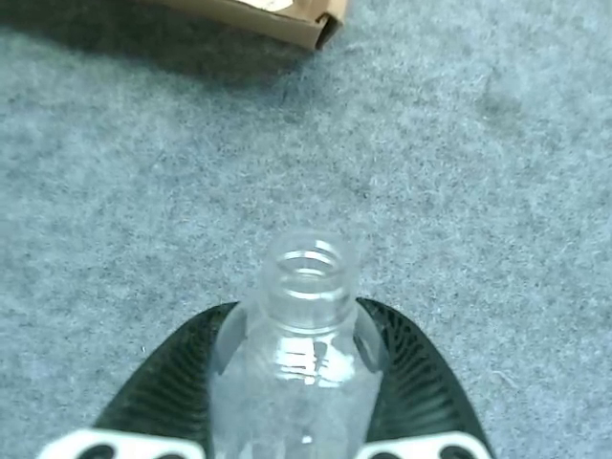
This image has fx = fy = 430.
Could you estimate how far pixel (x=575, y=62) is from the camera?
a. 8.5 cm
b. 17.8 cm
b. 17.8 cm
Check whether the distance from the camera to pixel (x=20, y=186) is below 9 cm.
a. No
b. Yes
a. No
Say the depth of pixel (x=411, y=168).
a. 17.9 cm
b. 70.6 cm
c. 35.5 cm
a. 17.9 cm
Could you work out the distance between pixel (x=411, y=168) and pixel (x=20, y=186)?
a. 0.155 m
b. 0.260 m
a. 0.155 m
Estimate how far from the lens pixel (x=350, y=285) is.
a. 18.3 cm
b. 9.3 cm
a. 18.3 cm
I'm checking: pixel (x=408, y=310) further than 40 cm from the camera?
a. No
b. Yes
a. No
